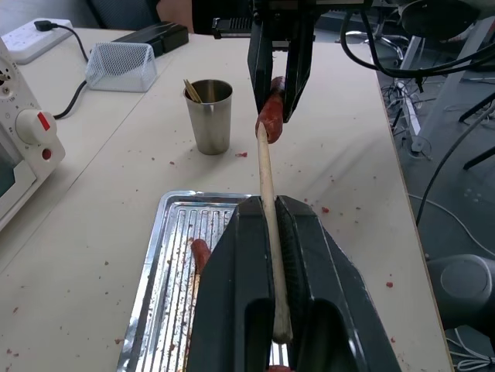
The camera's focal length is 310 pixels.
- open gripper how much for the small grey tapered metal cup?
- Best guess: 5.0 centimeters.
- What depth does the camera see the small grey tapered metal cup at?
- The small grey tapered metal cup sits about 36.1 centimeters away.
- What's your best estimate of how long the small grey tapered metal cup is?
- 9.5 centimeters.
